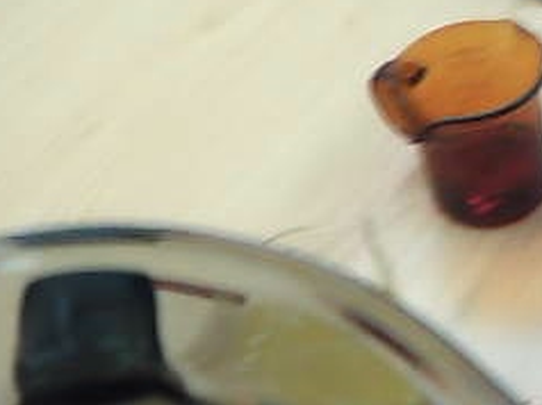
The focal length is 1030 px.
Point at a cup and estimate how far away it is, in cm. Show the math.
Pixel: (461, 94)
Edges: (433, 32), (538, 202)
Span in the image = sqrt((538 - 433)^2 + (202 - 32)^2) = 200 px
Physical span ≈ 7.7 cm
Distance = focal length * physical span / span in the image = 1030 * 7.7 / 200 = 39.7 cm
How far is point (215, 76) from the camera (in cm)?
52.9
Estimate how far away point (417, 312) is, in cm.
38.5
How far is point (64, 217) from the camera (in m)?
0.484
